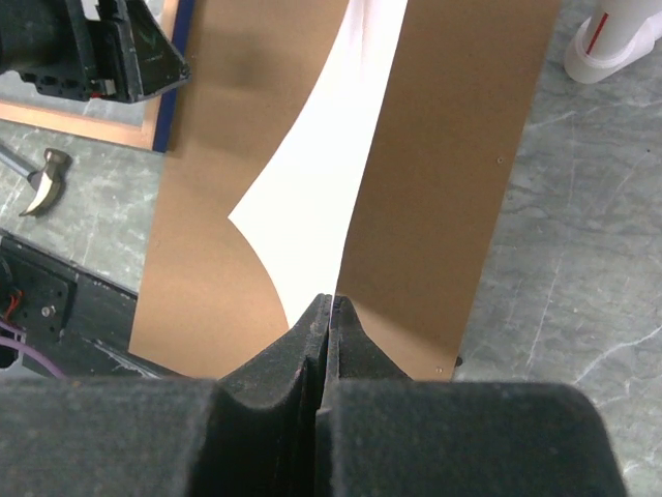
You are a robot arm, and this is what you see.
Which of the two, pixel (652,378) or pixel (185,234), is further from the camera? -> pixel (185,234)
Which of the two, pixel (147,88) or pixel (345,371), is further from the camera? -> pixel (147,88)
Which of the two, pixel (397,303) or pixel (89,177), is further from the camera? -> pixel (89,177)
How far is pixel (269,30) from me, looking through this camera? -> roughly 386 millimeters
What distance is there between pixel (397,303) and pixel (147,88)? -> roughly 247 millimeters
